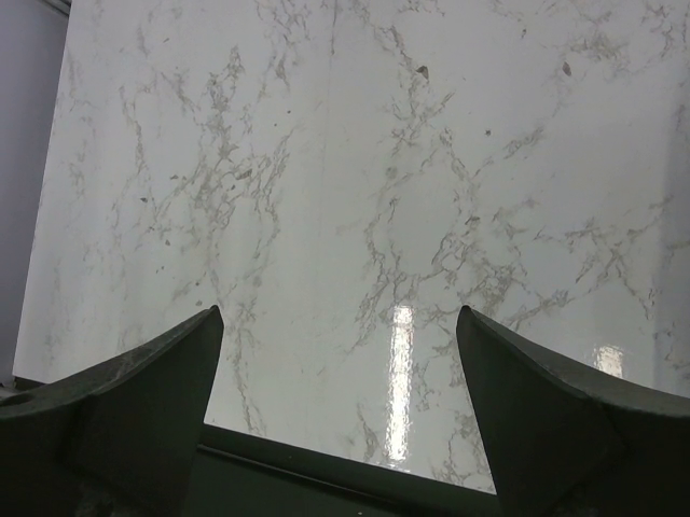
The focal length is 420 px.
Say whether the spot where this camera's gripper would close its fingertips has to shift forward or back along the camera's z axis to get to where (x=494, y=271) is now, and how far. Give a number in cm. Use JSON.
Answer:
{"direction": "forward", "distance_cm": 21.5}

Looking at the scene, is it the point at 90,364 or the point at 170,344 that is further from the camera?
the point at 90,364

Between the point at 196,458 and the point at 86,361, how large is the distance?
25.5 cm

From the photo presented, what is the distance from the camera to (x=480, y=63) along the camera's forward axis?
1.299ft

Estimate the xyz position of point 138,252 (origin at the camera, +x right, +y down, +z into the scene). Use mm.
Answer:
(-288, -10, 591)

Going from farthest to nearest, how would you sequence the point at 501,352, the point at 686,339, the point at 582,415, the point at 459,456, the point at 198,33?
the point at 198,33 > the point at 459,456 > the point at 686,339 > the point at 501,352 > the point at 582,415

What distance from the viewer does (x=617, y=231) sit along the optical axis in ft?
1.066

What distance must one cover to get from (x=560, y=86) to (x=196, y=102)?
45.1cm

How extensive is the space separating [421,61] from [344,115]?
95 millimetres

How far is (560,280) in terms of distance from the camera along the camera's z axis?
13.34 inches

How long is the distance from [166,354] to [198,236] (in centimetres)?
46.1

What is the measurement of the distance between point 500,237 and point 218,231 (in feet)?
1.092

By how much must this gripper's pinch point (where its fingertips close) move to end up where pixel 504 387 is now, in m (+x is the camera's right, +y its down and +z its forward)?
(0.043, 0.012, -0.042)

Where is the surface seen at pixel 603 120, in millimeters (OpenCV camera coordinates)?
(212, -114, 340)

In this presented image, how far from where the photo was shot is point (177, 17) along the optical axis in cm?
62.7

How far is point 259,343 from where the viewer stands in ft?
1.544

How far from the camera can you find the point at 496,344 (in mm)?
111

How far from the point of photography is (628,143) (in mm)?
329

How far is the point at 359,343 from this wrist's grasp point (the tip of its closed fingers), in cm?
27.3

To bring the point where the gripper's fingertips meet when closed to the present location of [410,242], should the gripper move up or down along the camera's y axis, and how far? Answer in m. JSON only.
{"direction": "up", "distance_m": 0.037}

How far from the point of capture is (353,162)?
44.6cm

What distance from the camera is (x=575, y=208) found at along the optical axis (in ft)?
1.118

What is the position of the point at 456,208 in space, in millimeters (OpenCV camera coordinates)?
(104, -47, 387)

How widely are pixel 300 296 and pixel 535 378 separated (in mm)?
375

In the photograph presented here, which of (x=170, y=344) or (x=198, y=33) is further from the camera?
(x=198, y=33)

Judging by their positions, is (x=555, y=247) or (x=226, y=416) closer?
(x=555, y=247)

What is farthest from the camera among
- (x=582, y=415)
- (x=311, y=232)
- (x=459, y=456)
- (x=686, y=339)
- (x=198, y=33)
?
(x=198, y=33)
